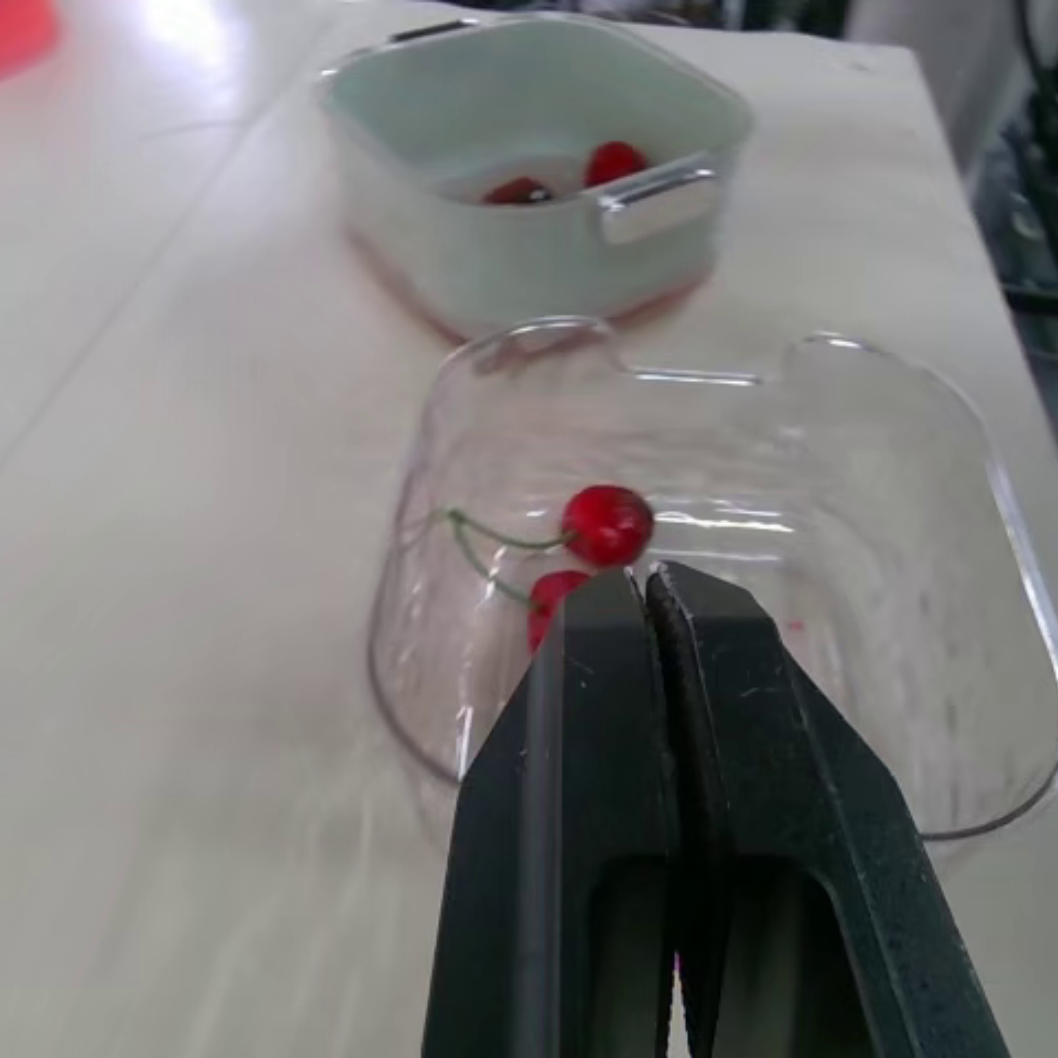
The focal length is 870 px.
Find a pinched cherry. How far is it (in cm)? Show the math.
Pixel: (609, 523)
Edge pixels: (563, 525), (653, 525)
Span in the image = 653 − 563 = 90 px
Physical span ≈ 2.8 cm
Depth = focal length × physical span / span in the image = 870 × 2.8 / 90 = 27.1 cm
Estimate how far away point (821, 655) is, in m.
0.263
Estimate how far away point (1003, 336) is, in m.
0.382
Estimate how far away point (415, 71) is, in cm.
39.3
